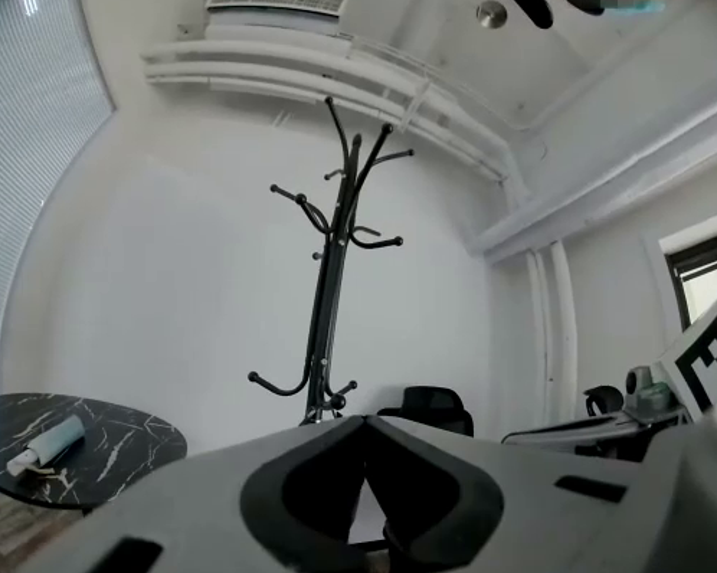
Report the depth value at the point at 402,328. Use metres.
About 1.18 m.

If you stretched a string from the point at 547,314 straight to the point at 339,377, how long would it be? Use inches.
I'd say 53 in.

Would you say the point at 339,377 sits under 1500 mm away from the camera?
Yes

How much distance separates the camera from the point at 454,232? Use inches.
That's 61 in.

